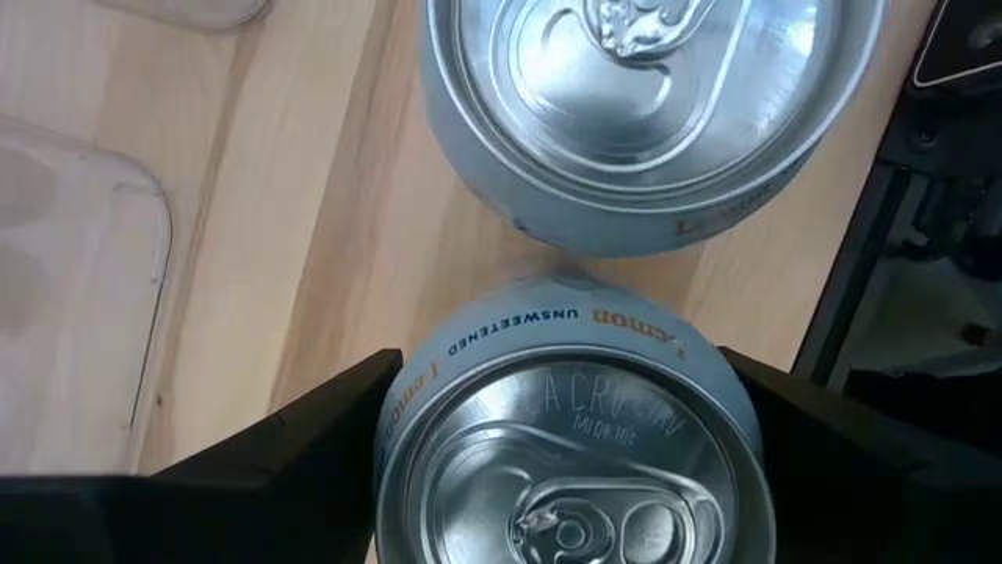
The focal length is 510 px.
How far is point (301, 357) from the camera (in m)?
0.20
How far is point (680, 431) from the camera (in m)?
0.07
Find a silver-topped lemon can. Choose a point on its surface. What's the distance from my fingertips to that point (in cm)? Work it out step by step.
Where the fingertips would meet: pixel (552, 376), depth ≈ 11.0 cm
Silver-topped lemon can: pixel (567, 469), depth ≈ 7.4 cm
Ahead = object depth - fingertip depth = 7.4 - 11.0 = -3.6 cm
Right of the fingertips ≈ -0.1 cm
Down from the fingertips ≈ 0.7 cm
Straight-line distance = √(ahead² + right² + down²) = √((-3.6)² + (-0.1)² + 0.7²) = 3.7 cm
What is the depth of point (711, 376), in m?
0.08
